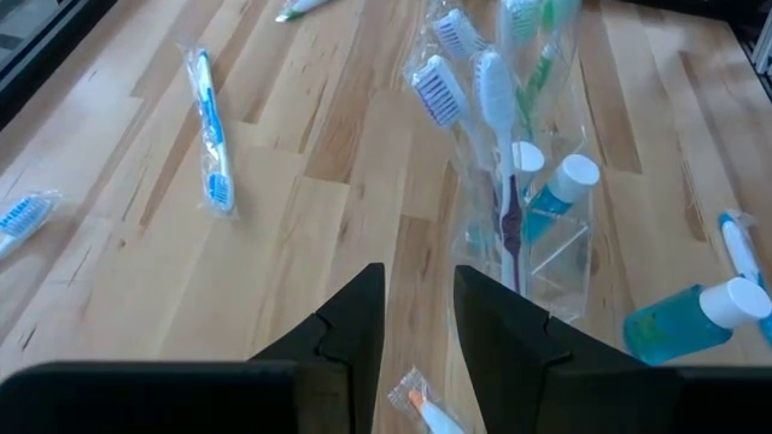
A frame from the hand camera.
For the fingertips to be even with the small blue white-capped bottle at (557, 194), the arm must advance 0.133 m.
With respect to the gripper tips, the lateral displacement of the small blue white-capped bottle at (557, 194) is 0.093 m right.
